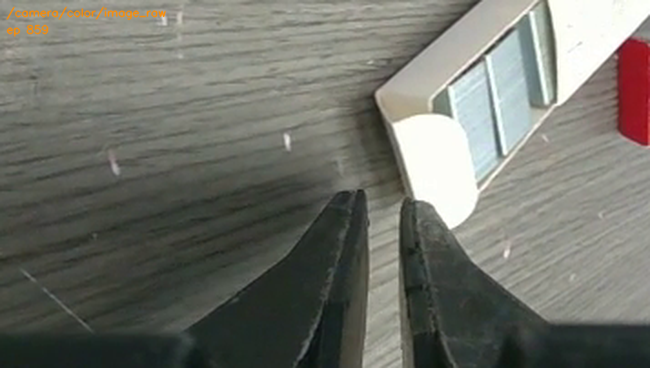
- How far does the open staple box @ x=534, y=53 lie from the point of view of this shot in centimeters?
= 16.8
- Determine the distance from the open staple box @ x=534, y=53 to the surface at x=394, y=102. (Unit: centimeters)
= 3.9
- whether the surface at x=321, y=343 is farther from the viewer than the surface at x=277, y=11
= nope
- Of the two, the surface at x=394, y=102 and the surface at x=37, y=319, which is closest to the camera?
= surface at x=37, y=319
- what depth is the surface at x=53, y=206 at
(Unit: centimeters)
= 11.2
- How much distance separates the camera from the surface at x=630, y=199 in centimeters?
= 27.5
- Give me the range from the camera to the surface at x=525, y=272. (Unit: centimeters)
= 22.5
